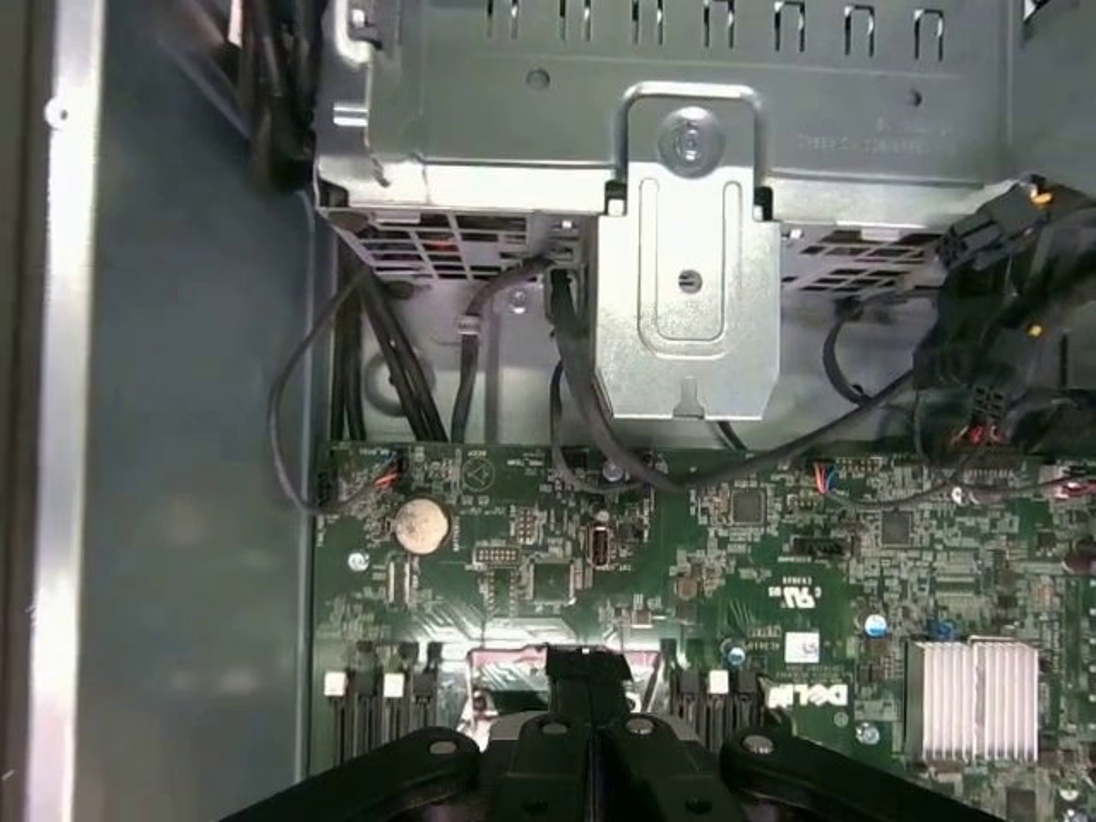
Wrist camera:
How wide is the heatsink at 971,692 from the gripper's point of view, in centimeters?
5.0
